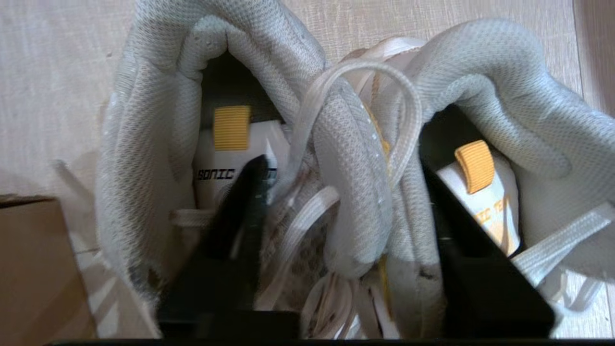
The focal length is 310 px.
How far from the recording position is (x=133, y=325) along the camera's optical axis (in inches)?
8.71

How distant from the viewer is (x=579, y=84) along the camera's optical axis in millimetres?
240

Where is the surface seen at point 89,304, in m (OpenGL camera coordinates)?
(-0.158, -0.094, -0.219)

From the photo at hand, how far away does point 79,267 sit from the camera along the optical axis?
0.217 m

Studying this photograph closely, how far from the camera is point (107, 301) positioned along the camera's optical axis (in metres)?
0.220

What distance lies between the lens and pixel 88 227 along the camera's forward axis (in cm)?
21.4

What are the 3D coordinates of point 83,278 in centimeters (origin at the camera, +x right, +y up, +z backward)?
(-16.1, -7.5, -21.8)

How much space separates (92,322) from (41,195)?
97 millimetres

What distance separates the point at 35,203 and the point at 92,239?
40mm

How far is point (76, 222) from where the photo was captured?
0.213m

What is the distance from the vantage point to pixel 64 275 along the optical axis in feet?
0.672

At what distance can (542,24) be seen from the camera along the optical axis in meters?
0.235

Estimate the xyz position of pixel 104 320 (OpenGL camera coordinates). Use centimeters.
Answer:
(-14.8, -10.6, -22.1)

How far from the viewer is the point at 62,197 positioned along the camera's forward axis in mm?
211
